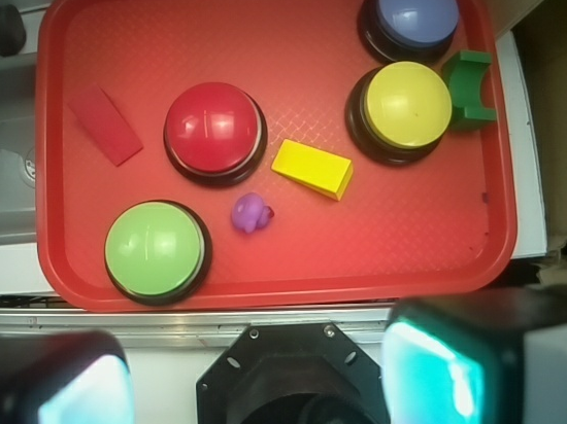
Query: Does the photo show a green button? (Y/N)
Result: Y
Query: Estimate depth: the yellow wedge. No need to be exact. Reply in plain English.
Result: The scene depth at the yellow wedge is 285 millimetres.
Query: Point to the yellow button, then give the depth in mm.
Result: x=407, y=104, 274 millimetres
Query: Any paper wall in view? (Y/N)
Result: N
Query: Locate a purple button and estimate the distance from the camera (mm).
Result: x=419, y=11, 293 millimetres
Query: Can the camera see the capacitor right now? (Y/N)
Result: N
